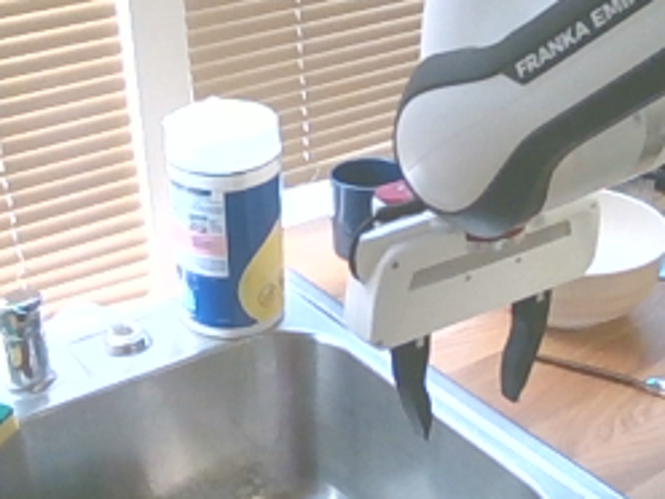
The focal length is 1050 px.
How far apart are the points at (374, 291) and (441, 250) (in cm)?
5.3
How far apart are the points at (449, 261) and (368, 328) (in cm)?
7.1
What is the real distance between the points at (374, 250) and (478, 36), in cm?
15.1
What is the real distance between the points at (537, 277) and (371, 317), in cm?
14.1
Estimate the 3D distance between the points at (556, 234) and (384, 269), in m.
0.149
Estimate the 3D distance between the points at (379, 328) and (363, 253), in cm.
5.2
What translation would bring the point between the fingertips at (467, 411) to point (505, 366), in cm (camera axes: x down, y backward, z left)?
-3.2, -1.3, -3.1
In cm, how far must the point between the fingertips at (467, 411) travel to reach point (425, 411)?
5.5
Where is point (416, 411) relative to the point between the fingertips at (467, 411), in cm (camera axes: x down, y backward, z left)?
-0.8, 3.6, 4.3
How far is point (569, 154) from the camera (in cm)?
50.4
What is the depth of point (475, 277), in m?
0.712
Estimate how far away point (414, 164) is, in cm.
55.5
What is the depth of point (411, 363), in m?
0.724
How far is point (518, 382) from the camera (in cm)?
78.7
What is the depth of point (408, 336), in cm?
70.2
